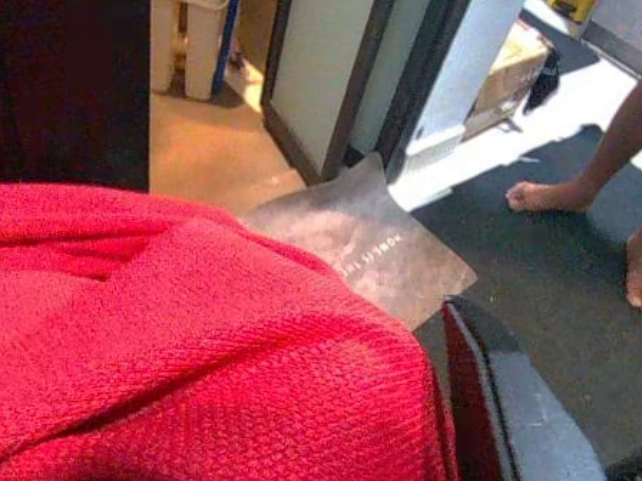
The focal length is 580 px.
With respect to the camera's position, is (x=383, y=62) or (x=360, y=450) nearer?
(x=360, y=450)

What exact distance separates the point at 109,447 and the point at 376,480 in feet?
0.100

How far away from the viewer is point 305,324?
76mm

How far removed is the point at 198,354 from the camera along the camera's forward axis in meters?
0.072

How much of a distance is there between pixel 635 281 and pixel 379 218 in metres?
0.490

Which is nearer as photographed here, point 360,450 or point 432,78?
point 360,450

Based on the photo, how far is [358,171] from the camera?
1.136 metres

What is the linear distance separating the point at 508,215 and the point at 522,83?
0.342 m

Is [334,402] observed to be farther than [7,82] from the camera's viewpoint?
No

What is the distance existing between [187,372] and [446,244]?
104.5cm

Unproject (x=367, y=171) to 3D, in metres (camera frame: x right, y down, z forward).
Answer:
(0.093, -0.138, 1.144)

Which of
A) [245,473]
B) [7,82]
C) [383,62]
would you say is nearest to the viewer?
[245,473]

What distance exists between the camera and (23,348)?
77 millimetres

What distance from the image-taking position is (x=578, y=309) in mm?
1027

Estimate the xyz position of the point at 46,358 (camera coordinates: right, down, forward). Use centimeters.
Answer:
(-3.5, 1.5, 7.4)

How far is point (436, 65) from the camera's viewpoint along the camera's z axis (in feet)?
3.336

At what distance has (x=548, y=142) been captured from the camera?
1356 millimetres

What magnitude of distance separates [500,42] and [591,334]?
57.3cm

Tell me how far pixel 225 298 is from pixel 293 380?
0.056 feet

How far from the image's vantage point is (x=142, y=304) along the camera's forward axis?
0.081 metres

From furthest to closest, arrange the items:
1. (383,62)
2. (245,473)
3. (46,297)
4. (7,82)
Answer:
1. (383,62)
2. (7,82)
3. (46,297)
4. (245,473)

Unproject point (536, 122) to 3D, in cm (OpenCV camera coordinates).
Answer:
(52.4, -28.7, 138.7)

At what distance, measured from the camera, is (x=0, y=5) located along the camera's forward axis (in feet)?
0.975
